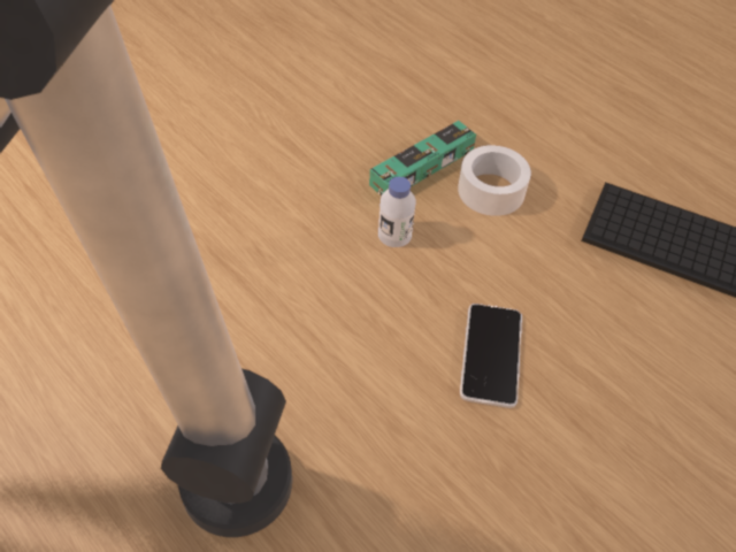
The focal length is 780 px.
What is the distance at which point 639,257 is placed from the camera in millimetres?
1137

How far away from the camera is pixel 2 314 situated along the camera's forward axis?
1.049 m

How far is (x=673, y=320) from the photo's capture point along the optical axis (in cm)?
108.6

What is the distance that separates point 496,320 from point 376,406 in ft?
0.692

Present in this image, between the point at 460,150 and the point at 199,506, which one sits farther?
the point at 460,150

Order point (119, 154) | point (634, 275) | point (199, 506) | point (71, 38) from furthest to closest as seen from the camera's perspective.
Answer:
point (634, 275), point (199, 506), point (119, 154), point (71, 38)

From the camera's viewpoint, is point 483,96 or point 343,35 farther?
point 343,35

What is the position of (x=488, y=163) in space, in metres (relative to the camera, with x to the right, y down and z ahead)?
(0.191, -0.178, 1.231)

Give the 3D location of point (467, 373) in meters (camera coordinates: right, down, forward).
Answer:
(0.130, 0.127, 1.011)

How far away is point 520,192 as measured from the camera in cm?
117.1

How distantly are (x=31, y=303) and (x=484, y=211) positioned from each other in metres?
0.667

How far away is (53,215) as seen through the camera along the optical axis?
116.0cm

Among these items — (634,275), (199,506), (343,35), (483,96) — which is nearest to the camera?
(199,506)

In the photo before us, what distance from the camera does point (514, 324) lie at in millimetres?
1060

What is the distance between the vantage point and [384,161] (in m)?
1.205

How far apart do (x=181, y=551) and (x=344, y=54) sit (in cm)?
92.3

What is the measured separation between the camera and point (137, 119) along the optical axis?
475mm

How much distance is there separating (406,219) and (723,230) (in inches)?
19.20

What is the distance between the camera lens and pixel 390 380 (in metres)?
1.009

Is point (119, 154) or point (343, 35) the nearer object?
point (119, 154)

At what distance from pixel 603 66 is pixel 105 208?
1167mm

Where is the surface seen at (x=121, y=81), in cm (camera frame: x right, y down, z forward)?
(-14.4, -11.4, 45.2)

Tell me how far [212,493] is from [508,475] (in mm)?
357
